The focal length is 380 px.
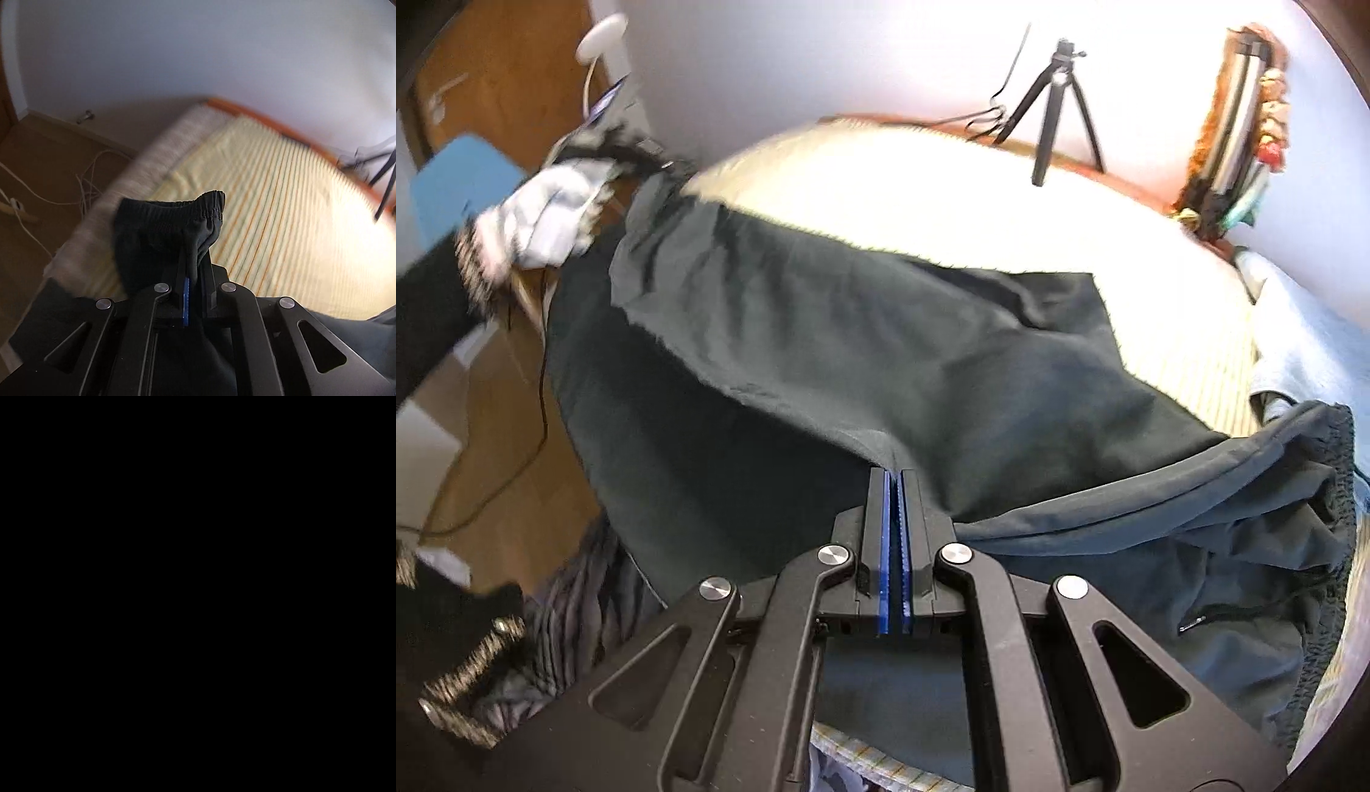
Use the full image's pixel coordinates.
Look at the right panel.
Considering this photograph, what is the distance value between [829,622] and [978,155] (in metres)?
0.497

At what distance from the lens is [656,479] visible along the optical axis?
0.596 ft

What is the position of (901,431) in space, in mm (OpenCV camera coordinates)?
(8, 22, 182)

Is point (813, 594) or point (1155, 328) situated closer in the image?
point (813, 594)

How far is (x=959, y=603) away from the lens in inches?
2.64

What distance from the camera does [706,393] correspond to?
8.26 inches

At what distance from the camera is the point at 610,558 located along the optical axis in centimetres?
19.9

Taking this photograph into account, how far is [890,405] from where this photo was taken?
0.622ft

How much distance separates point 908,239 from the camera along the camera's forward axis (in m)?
0.290

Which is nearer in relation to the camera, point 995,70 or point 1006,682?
point 1006,682

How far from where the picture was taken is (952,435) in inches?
6.83

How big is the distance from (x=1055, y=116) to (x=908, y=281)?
31.5 cm

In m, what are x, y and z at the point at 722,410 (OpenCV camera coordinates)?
(-0.094, 0.015, 0.202)

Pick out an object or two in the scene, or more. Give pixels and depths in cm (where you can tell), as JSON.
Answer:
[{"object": "elastic waistband", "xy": [1337, 487]}, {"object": "light blue cloth", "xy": [1304, 342]}, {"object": "black tripod", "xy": [1057, 99], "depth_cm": 29.8}]

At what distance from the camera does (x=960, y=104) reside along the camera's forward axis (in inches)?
18.27

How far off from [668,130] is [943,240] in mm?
1400

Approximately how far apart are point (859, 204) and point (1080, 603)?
0.355m

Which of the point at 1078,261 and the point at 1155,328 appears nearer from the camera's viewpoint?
the point at 1155,328
